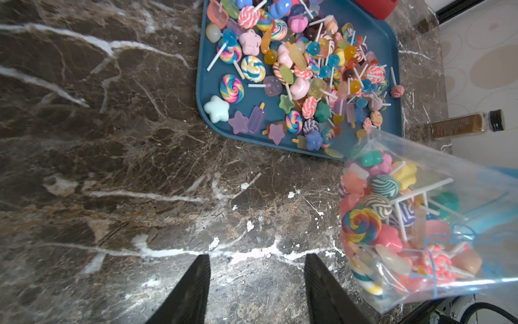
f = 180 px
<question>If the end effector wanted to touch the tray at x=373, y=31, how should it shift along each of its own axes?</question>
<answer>Right 21.9 cm, up 13.9 cm, forward 34.2 cm.</answer>
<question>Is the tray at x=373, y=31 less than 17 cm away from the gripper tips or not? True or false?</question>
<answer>False.</answer>
